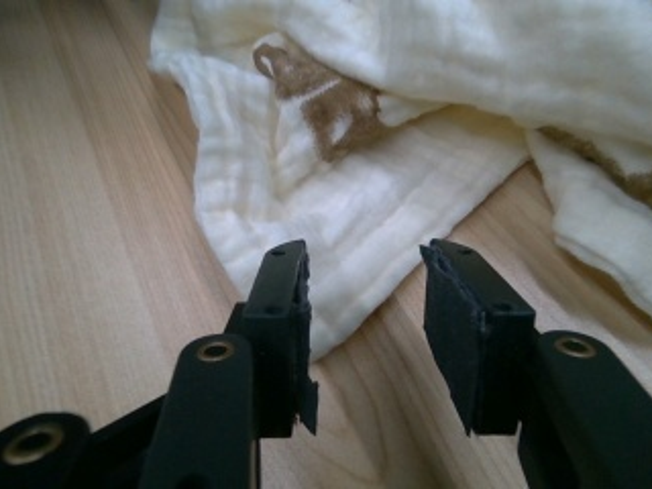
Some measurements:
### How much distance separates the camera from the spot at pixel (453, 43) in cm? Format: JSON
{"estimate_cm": 11.0}

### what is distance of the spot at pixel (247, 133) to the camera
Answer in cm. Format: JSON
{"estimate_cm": 12.4}

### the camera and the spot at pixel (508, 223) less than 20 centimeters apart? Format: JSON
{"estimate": true}

